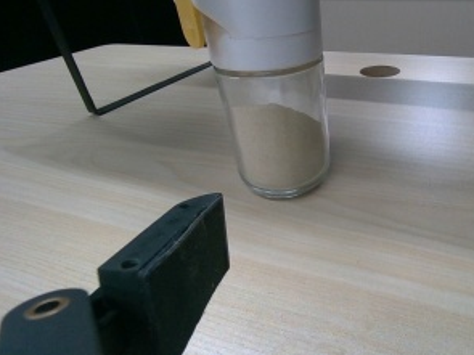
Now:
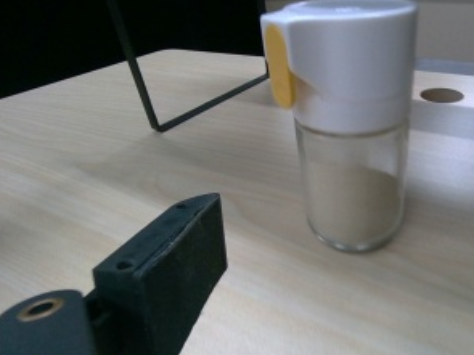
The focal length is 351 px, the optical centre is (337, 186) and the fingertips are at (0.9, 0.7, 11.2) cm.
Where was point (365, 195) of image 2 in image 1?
[285, 135]
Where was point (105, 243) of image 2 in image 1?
[36, 213]
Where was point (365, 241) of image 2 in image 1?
[293, 186]
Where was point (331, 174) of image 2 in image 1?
[251, 115]
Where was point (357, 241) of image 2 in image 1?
[285, 187]
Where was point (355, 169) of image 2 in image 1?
[272, 108]
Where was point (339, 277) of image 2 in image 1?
[270, 220]
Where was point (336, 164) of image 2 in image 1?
[254, 105]
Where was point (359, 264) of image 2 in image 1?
[289, 208]
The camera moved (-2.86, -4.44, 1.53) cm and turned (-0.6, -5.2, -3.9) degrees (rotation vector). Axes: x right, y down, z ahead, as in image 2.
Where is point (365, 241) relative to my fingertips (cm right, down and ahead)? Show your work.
Match in image 1: (293, 186)
Lens distortion: small
With the camera's turn undone = (293, 186) rotated by (0.6, 5.2, 3.9) degrees = (325, 180)
Parallax in y = 180 - 241 = -61 px
Pixels from centre = 180 - 186 = -6 px
Depth = (focal length * move down - pixels from centre * move ahead) / parallax = (351 * (-4.44) - (-6) * 1.53) / (-61) = (-1558.44 - (-9.18)) / (-61) = -1549.26 / (-61) = 25.4 cm
Right of the camera = (x - centre x) * depth / focal length = (365 - 337) * 25.4 / 351 = 2.0 cm
Down from the camera = (y - centre y) * depth / focal length = (241 - 186) * 25.4 / 351 = 4.0 cm
Offset = (right, down, depth) - fingertips = (2.0, 4.0, 25.4) - (0.9, 0.7, 11.2) = (1.1, 3.3, 14.2) cm
Would closing now pinch that exact spot? no
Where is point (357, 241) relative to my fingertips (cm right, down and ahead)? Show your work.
Match in image 1: (285, 187)
Lens distortion: small
With the camera's turn undone = (285, 187) rotated by (0.6, 5.2, 3.9) degrees = (317, 181)
Parallax in y = 181 - 241 = -60 px
Pixels from centre = 181 - 186 = -5 px
Depth = (focal length * move down - pixels from centre * move ahead) / parallax = (351 * (-4.44) - (-5) * 1.53) / (-60) = (-1558.44 - (-7.65)) / (-60) = -1550.79 / (-60) = 25.8 cm
Right of the camera = (x - centre x) * depth / focal length = (357 - 337) * 25.8 / 351 = 1.5 cm
Down from the camera = (y - centre y) * depth / focal length = (241 - 186) * 25.8 / 351 = 4.0 cm
Offset = (right, down, depth) - fingertips = (1.5, 4.0, 25.8) - (0.9, 0.7, 11.2) = (0.6, 3.3, 14.6) cm
Would closing now pinch that exact spot? no
